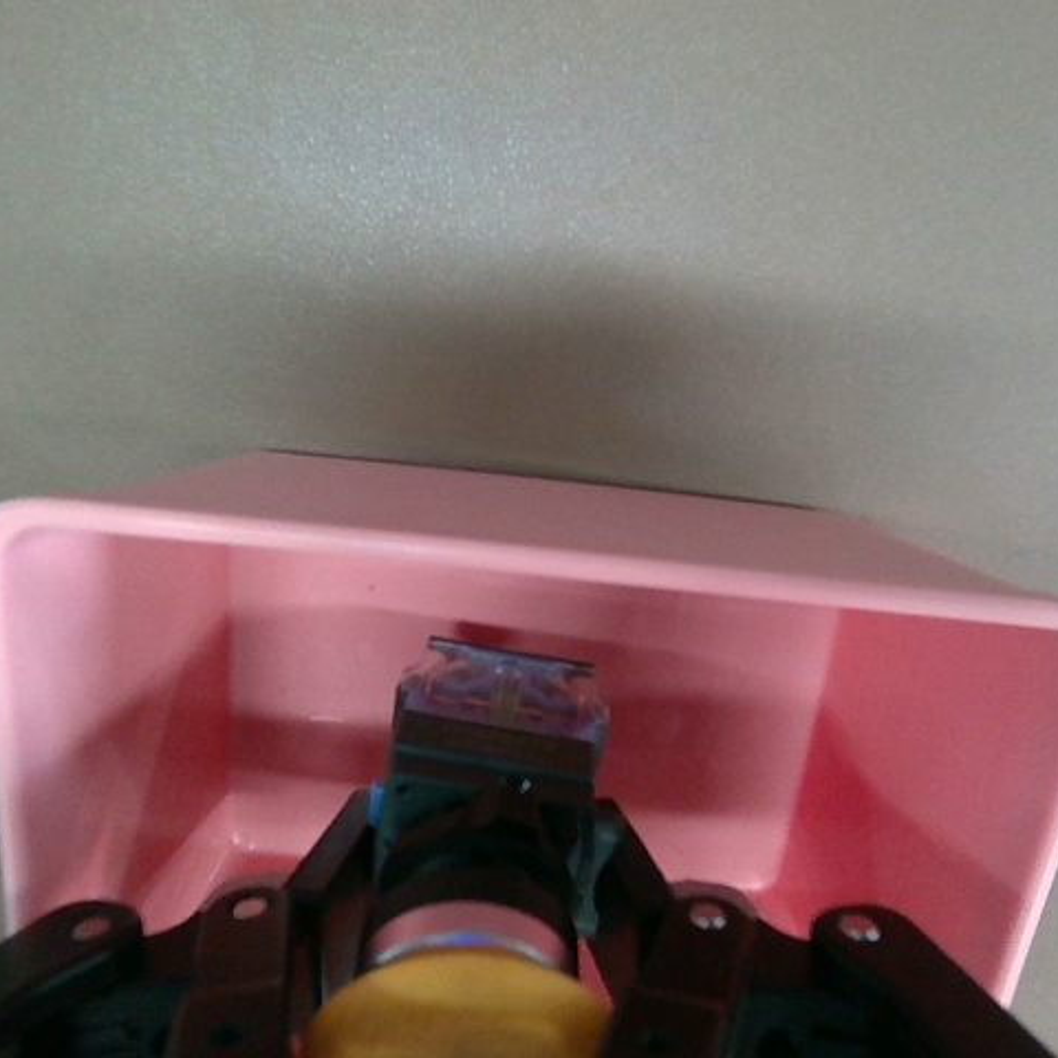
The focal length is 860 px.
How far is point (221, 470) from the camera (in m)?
0.140
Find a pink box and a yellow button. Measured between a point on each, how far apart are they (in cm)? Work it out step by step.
Pink box: pixel (499, 552), depth ≈ 10.6 cm
Yellow button: pixel (463, 1017), depth ≈ 8.9 cm
Offset in the image plane ≈ 4.9 cm
Depth offset = 10.6 − 8.9 = 1.7 cm
Distance = √(offset in the image plane² + depth offset²) = √(4.9² + 1.7²) = 5.2 cm
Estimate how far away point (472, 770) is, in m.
0.136
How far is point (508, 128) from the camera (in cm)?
15.4
